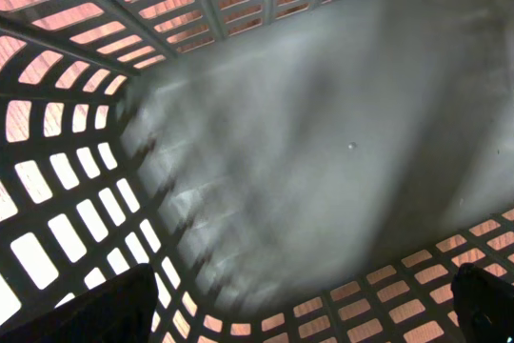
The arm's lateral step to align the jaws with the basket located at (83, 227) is 12 centimeters to the left.
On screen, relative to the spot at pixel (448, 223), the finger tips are lower.
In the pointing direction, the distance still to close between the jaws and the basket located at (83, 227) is 7 centimeters.
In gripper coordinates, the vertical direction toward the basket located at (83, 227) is down.
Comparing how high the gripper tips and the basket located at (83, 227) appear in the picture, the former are lower.
